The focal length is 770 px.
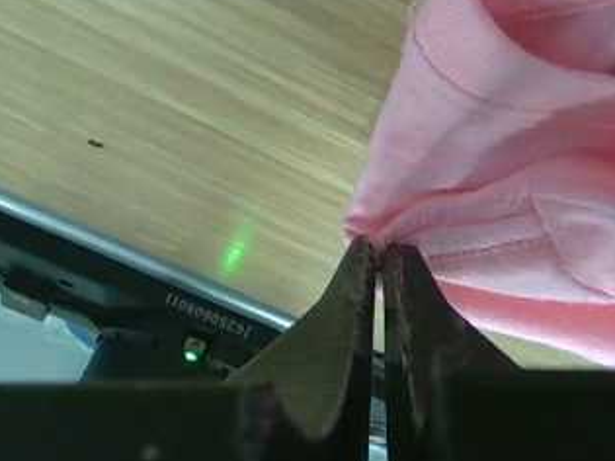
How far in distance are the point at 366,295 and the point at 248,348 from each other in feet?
0.587

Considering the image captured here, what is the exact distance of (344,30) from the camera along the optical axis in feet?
0.433

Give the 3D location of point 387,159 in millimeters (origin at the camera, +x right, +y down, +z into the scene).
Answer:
(15, -13, 142)

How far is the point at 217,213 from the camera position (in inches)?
8.63

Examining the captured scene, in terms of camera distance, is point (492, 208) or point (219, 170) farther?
point (219, 170)

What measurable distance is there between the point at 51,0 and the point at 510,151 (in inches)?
3.76

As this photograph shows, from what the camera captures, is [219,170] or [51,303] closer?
[219,170]

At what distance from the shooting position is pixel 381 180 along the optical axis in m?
0.146

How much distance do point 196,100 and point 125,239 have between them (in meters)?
0.105

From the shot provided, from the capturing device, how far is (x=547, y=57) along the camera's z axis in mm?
113

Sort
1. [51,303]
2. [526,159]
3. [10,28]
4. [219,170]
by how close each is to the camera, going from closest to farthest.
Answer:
[526,159]
[10,28]
[219,170]
[51,303]

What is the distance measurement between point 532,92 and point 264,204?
0.101 metres

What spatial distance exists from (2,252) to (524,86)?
23.4cm

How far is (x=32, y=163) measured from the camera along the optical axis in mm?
233

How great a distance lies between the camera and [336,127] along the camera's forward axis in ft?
0.527

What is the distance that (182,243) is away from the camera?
0.815 feet

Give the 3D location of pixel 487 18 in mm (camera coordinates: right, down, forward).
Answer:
(26, -30, 105)

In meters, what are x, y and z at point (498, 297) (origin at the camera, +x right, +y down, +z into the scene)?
(0.042, 0.015, 0.167)

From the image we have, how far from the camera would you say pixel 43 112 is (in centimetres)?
20.0

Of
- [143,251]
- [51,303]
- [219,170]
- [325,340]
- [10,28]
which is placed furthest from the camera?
[51,303]

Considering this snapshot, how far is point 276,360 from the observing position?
93 mm

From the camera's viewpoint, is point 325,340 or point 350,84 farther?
point 350,84

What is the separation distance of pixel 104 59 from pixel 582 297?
4.38 inches
